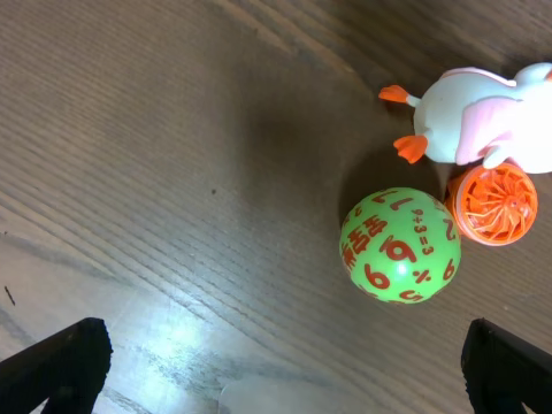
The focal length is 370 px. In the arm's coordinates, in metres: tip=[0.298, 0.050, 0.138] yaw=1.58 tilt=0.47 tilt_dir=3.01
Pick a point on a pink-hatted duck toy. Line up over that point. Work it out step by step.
Pink-hatted duck toy: pixel (531, 120)
Going straight down, the gripper lands at: (260, 259)
Error right in the image ≈ 0.149 m
Error up in the image ≈ 0.086 m
Image right, in the arm's axes = (cos(yaw), sin(yaw)) = (cos(1.58), sin(1.58)) = (-0.009, 1.000)
Image up, in the arm's axes = (-sin(yaw), cos(yaw)) = (-1.000, -0.009)
Move = error right × image right + error up × image up = 0.149 × (-0.009, 1.000) + 0.086 × (-1.000, -0.009) = (-0.087, 0.148) m
Goal = tip + move = (0.298, 0.050) + (-0.087, 0.148) = (0.211, 0.198) m
Distance to move = √((-0.087)² + 0.148²) = 0.172 m
Lined up to begin with (within 0.02 m)? 0.172 ≥ 0.02, so no
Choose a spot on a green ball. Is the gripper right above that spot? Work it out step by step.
Green ball: pixel (400, 239)
Going straight down, the gripper lands at: (260, 259)
Error right in the image ≈ 0.068 m
Error up in the image ≈ 0.019 m
Image right, in the arm's axes = (cos(yaw), sin(yaw)) = (cos(1.58), sin(1.58)) = (-0.009, 1.000)
Image up, in the arm's axes = (-sin(yaw), cos(yaw)) = (-1.000, -0.009)
Move = error right × image right + error up × image up = 0.068 × (-0.009, 1.000) + 0.019 × (-1.000, -0.009) = (-0.020, 0.068) m
Goal = tip + move = (0.298, 0.050) + (-0.020, 0.068) = (0.278, 0.118) m
Distance to move = √((-0.020)² + 0.068²) = 0.071 m
Lined up (within 0.02 m)? 0.071 ≥ 0.02, so no
